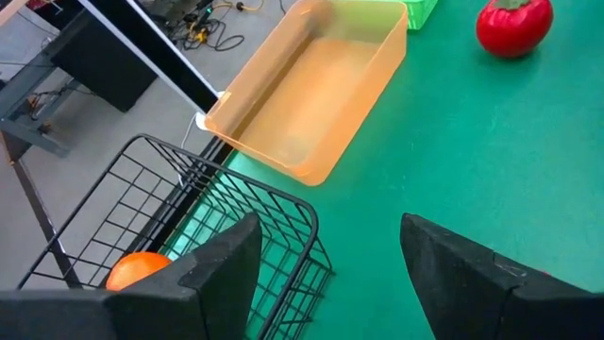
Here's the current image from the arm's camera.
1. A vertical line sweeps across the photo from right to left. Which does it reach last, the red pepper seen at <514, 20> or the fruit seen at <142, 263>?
The fruit
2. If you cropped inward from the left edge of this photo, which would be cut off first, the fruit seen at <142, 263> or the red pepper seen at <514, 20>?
The fruit
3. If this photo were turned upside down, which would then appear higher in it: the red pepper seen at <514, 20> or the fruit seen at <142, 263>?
The fruit
